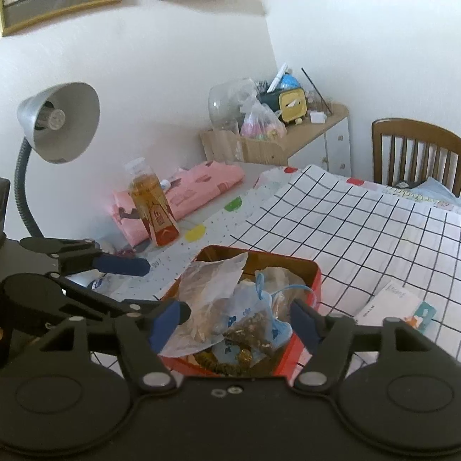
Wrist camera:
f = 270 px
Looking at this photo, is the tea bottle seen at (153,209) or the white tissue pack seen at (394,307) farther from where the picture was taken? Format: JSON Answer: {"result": "tea bottle"}
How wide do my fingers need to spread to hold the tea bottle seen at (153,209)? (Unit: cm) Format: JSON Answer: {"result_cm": 6.5}
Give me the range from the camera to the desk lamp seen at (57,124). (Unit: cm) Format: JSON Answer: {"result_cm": 33.4}
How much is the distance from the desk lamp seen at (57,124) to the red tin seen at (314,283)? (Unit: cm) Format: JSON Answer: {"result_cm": 46.2}
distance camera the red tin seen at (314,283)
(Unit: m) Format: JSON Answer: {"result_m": 0.304}
